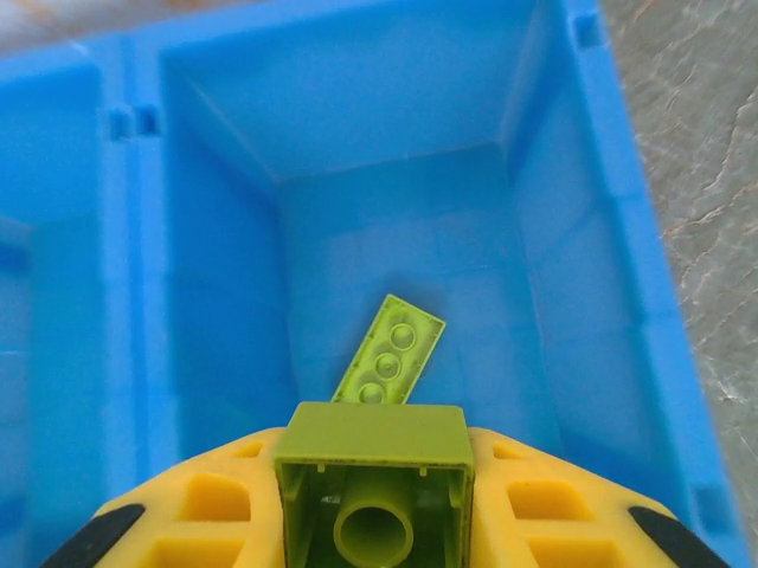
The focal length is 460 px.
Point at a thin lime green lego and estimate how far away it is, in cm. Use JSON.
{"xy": [404, 334], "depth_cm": 23.1}
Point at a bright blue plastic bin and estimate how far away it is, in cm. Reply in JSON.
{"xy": [225, 180], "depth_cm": 19.3}
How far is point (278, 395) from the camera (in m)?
0.211
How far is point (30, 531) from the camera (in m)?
0.238
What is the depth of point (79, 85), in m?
0.164
